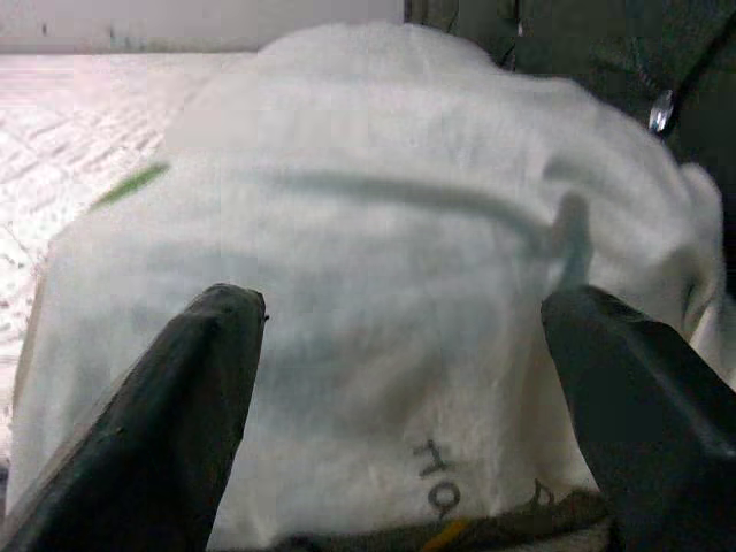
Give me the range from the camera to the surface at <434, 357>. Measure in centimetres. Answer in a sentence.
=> The surface at <434, 357> lies at roughly 19.7 cm from the camera.
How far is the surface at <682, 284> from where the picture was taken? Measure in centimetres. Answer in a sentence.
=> The distance between the lens and the surface at <682, 284> is 17.7 cm.
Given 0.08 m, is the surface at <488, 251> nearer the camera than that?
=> no
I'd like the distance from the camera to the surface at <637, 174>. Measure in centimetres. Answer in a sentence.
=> The surface at <637, 174> lies at roughly 18.2 cm from the camera.
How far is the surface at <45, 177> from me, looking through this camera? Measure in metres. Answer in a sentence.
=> From the lens, the surface at <45, 177> is about 0.608 m away.
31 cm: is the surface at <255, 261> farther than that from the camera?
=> no
